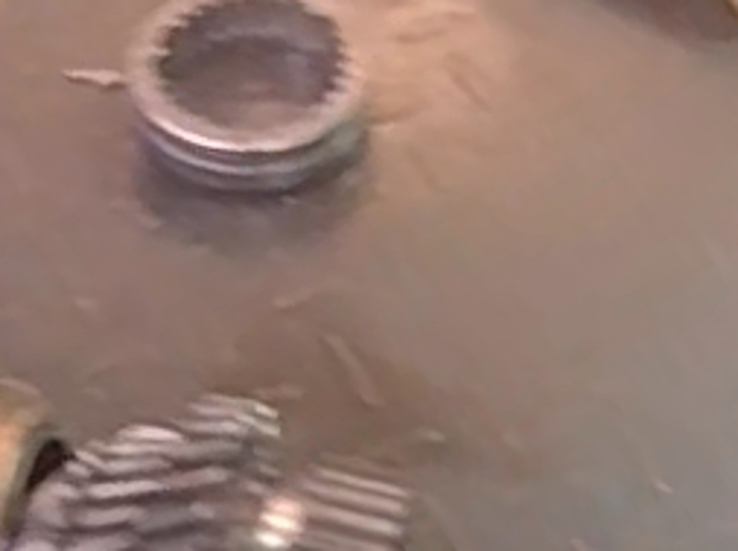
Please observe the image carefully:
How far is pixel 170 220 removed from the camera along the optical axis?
0.473 meters

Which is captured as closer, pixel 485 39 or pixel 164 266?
pixel 164 266

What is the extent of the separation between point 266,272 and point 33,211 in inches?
2.78

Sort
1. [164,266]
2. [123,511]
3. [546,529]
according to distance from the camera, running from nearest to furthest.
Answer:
[123,511] → [546,529] → [164,266]

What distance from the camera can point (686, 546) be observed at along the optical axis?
16.04 inches

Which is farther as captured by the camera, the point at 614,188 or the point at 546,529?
the point at 614,188

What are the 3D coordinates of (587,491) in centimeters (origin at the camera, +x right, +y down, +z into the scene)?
(5.6, 5.6, 41.8)

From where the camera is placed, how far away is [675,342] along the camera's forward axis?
0.451 meters

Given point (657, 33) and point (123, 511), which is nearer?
point (123, 511)

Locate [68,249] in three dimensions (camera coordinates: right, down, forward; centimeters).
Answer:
(-8.5, -0.7, 46.4)

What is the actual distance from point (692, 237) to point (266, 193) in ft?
0.408

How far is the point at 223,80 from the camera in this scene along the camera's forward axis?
51.0cm

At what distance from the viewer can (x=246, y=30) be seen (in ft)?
1.670

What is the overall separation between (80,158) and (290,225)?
0.224ft

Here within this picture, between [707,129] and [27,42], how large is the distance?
0.213 m

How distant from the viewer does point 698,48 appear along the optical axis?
1.713ft

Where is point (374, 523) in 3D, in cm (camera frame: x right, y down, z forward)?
(0.1, 5.1, 33.2)

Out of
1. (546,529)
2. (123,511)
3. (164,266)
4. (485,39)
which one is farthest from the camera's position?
(485,39)

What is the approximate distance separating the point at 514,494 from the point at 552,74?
0.517 feet

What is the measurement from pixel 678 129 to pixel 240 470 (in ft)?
0.739

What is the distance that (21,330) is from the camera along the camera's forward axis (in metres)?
0.446

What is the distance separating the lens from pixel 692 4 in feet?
1.735

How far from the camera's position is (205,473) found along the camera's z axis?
323 millimetres
